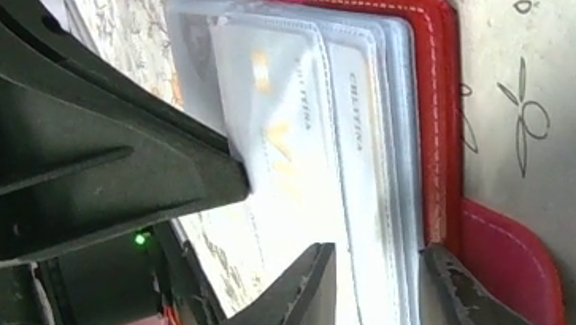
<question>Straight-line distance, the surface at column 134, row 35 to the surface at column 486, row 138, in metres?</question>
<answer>0.315 meters</answer>
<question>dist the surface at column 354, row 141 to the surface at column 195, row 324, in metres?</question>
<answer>0.278 meters</answer>
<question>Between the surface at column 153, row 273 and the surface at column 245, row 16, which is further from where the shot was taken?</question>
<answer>the surface at column 153, row 273</answer>
